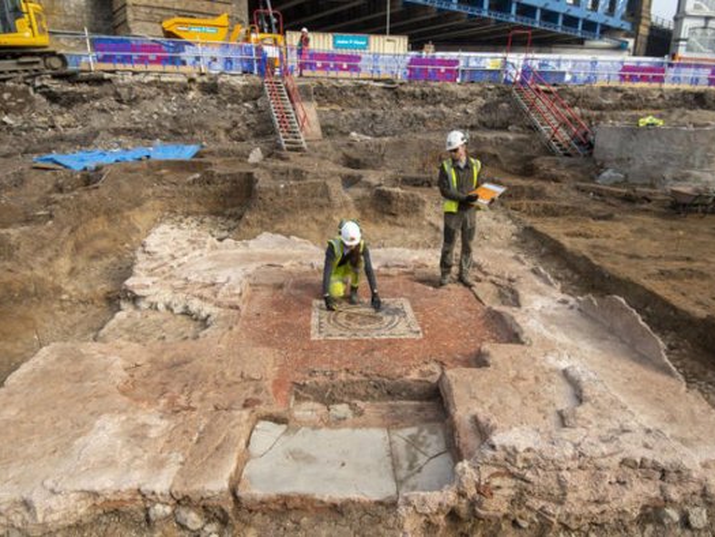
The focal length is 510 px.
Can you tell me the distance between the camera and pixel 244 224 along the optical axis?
335 inches

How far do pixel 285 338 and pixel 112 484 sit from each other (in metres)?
2.22

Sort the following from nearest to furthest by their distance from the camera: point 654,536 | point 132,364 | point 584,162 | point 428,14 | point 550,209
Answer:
1. point 654,536
2. point 132,364
3. point 550,209
4. point 584,162
5. point 428,14

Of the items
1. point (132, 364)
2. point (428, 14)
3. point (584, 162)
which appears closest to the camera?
point (132, 364)

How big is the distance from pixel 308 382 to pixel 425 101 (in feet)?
55.6

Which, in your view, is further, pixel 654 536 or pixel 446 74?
pixel 446 74

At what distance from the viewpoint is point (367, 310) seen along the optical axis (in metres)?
5.49

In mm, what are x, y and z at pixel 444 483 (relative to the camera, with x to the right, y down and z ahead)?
(559, 1375, 3247)

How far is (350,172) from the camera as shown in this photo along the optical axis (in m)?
10.6

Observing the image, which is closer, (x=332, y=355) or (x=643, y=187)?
(x=332, y=355)

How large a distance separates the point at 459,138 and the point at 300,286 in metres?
2.56

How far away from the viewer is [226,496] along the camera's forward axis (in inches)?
114

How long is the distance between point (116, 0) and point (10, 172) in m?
16.7

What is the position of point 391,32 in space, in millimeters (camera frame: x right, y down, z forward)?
(2740, -19040, 40784)

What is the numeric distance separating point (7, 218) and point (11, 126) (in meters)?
8.01

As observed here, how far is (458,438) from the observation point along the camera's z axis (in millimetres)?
3337

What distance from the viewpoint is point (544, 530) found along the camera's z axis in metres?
2.97

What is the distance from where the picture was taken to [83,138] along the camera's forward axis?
520 inches

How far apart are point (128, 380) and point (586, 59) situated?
77.7 ft

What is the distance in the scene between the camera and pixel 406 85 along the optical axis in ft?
63.5

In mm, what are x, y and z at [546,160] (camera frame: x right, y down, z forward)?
(5290, -3027, 14156)

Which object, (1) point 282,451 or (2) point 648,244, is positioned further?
(2) point 648,244

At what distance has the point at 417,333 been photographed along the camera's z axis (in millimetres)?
5017
